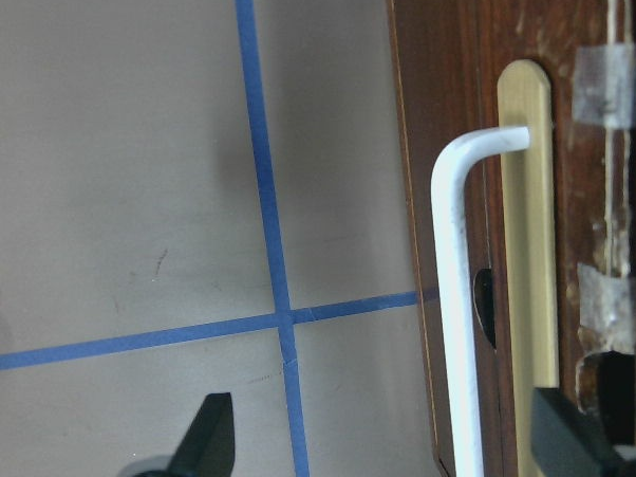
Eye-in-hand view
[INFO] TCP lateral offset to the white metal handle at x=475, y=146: 0.03 meters to the right
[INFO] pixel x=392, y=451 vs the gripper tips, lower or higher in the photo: lower
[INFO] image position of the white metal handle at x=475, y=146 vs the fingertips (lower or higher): higher
